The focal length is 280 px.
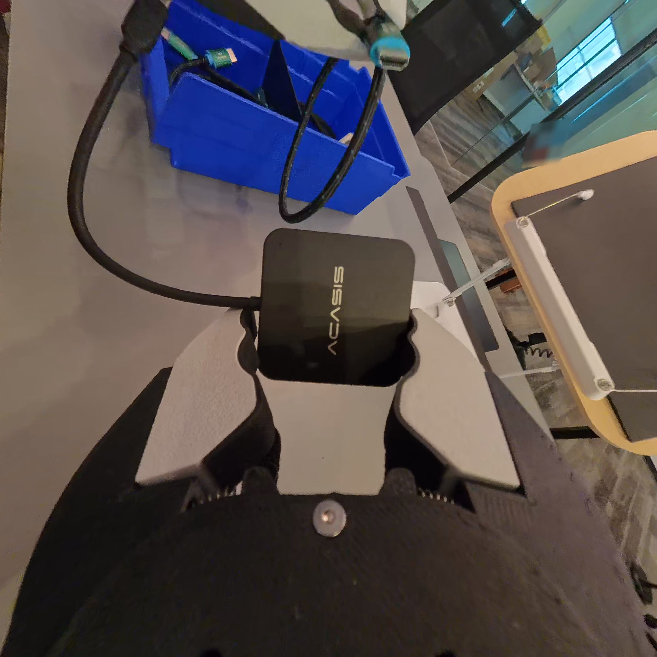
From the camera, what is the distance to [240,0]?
0.13 meters

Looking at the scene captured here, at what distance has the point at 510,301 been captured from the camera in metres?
2.63

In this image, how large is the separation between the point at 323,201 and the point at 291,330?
103 mm

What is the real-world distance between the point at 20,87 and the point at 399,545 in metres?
0.41

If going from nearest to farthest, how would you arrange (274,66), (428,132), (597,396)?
(597,396) → (274,66) → (428,132)

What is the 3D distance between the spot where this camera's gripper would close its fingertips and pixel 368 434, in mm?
215

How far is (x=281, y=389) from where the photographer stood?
27.1 centimetres

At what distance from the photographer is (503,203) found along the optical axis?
13.66 inches

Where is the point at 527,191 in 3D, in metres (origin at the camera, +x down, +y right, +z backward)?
(-0.172, 0.249, -0.345)

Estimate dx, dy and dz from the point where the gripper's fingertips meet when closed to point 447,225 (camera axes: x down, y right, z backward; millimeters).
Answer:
(-233, 280, -508)

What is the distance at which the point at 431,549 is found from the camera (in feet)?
0.15

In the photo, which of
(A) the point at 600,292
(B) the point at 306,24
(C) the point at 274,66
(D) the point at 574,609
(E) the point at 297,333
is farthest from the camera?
(C) the point at 274,66

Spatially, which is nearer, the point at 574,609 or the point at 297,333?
the point at 574,609

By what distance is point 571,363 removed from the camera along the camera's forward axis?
0.953 ft

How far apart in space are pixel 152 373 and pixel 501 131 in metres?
6.52

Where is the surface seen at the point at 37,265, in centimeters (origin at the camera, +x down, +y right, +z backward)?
(-4.5, -21.0, -19.9)

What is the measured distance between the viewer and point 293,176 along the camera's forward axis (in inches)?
13.17

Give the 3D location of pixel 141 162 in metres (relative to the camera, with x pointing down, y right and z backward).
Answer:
(-0.164, -0.185, -0.273)

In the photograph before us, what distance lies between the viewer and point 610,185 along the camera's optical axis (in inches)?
12.84

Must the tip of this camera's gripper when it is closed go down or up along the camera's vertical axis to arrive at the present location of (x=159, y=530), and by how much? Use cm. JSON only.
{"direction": "down", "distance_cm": 4.5}

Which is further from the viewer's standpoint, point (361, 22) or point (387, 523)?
point (361, 22)

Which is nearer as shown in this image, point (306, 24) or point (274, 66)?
point (306, 24)

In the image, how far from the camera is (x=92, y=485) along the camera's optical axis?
0.06 metres

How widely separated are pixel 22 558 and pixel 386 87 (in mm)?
1081

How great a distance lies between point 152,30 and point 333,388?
0.923ft

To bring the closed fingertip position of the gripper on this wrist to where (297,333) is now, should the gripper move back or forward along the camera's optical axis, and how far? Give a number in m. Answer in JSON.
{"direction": "back", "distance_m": 0.032}

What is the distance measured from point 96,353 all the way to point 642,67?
6.76m
